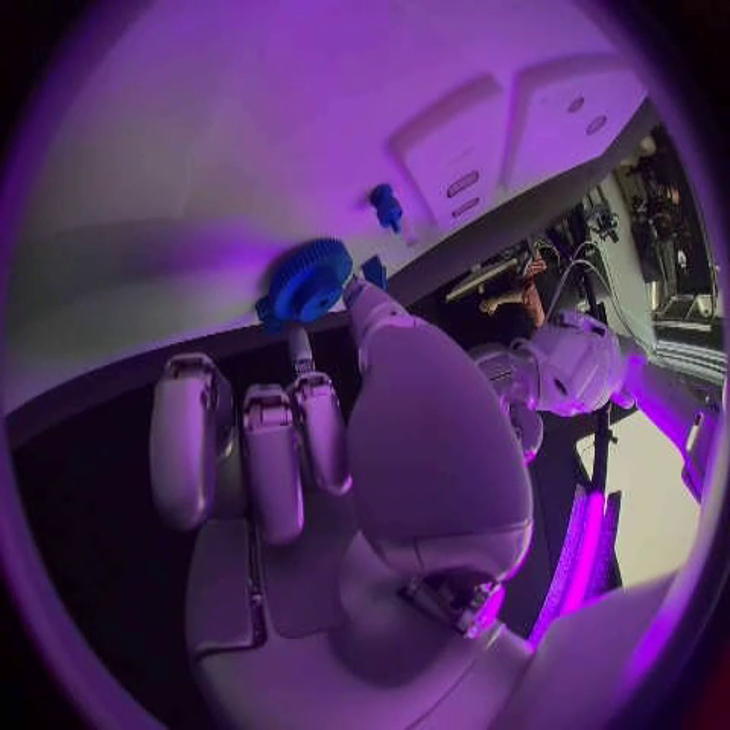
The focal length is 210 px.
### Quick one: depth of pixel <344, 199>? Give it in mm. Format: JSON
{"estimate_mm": 93}

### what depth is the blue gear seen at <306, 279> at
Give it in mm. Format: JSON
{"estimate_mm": 123}

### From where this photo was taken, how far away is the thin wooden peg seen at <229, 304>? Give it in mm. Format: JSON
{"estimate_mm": null}

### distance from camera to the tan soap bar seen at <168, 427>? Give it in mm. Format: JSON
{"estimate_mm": null}

